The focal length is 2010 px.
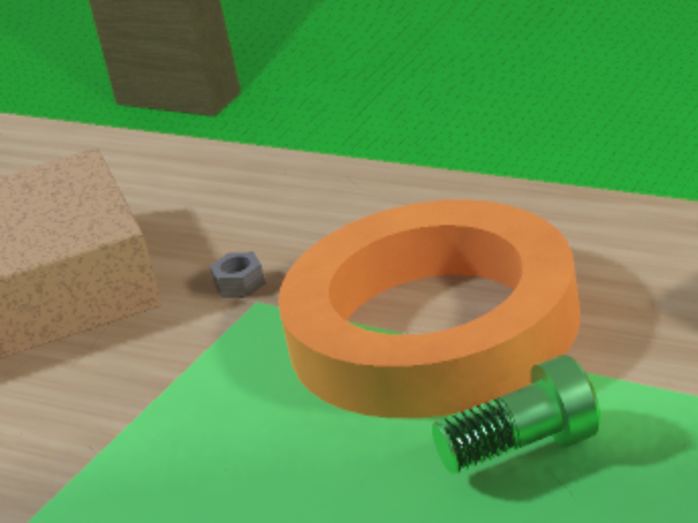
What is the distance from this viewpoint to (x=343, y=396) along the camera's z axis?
0.748m

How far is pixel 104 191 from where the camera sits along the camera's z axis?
85.2cm

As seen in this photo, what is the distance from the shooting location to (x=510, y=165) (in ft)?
7.282

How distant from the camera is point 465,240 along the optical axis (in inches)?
31.70

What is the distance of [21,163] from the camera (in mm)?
967
